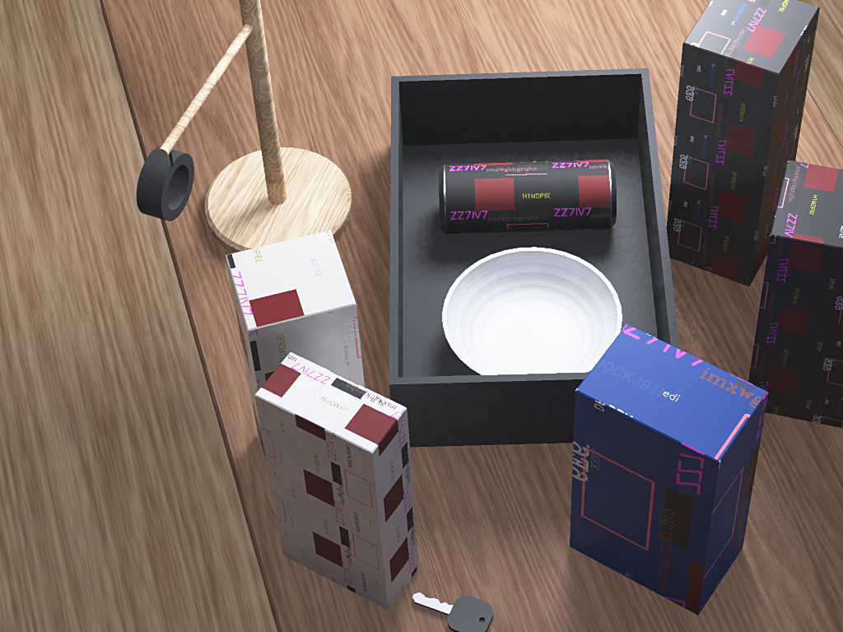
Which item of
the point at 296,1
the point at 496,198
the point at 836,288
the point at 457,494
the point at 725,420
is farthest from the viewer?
the point at 296,1

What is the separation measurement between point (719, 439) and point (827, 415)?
239mm

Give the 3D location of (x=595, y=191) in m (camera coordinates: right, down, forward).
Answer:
(0.131, -0.094, 1.473)

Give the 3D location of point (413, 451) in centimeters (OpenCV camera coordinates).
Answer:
(-0.6, 9.6, 139.2)

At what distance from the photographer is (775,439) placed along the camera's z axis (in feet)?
4.550

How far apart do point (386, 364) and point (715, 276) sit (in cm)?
26.1

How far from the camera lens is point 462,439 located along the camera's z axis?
138.7cm

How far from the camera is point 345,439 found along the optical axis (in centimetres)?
117.5

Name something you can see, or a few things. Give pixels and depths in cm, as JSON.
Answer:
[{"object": "box", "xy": [663, 467], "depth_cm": 119.9}]

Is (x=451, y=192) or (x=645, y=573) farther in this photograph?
(x=451, y=192)

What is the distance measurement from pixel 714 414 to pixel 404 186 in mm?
444

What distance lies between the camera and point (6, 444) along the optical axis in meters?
2.241

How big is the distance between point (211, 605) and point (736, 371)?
85.4 cm

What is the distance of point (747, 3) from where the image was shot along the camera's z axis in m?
1.346

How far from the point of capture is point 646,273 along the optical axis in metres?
1.483

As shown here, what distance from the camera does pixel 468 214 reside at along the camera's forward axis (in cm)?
148.0

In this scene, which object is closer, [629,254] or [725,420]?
[725,420]

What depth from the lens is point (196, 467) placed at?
221.0cm
